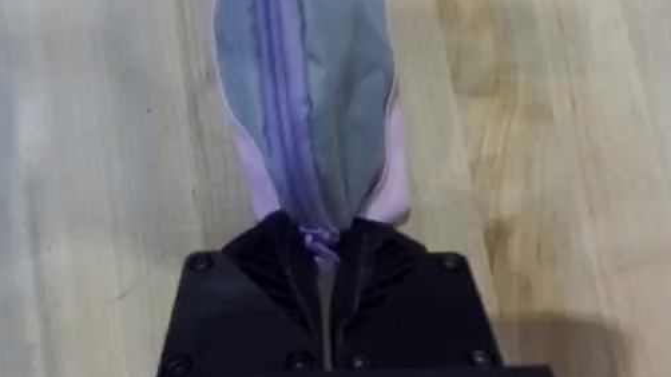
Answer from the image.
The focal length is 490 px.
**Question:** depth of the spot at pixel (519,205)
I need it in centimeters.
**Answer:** 24.1 cm.

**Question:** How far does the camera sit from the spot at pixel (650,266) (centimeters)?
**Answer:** 23.6 cm.

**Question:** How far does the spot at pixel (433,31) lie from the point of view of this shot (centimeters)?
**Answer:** 25.4 cm.

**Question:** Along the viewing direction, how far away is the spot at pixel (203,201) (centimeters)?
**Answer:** 24.7 cm.

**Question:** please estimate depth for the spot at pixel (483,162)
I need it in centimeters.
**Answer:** 24.4 cm.

